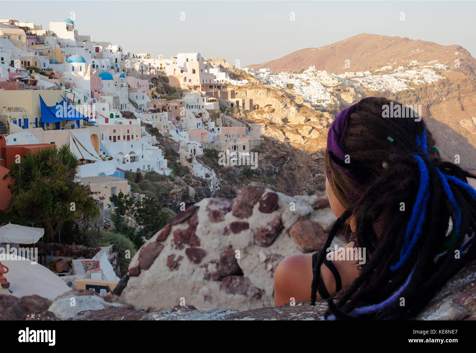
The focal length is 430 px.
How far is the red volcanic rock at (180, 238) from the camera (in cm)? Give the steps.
Edges: (181, 229), (181, 249)
Physical size ≈ 11.1 cm
Size in pixels = 249 − 229 = 20 px
Distance from the camera = focal length × physical size / size in pixels = 430 × 11.1 / 20 = 238.7 cm
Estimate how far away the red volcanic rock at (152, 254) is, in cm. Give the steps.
Edges: (158, 242), (140, 268)
Physical size ≈ 17.4 cm
Size in pixels = √((158 − 140)² + (268 − 242)²) = 32 px
Distance from the camera = focal length × physical size / size in pixels = 430 × 17.4 / 32 = 233.8 cm
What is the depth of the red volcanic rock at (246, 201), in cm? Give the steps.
Edges: (255, 185), (237, 217)
Physical size ≈ 20.0 cm
Size in pixels = √((255 − 237)² + (217 − 185)²) = 37 px
Distance from the camera = focal length × physical size / size in pixels = 430 × 20.0 / 37 = 232.4 cm
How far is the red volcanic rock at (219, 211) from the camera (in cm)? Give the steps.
Edges: (206, 208), (231, 208)
Physical size ≈ 14.0 cm
Size in pixels = 231 − 206 = 25 px
Distance from the camera = focal length × physical size / size in pixels = 430 × 14.0 / 25 = 240.8 cm
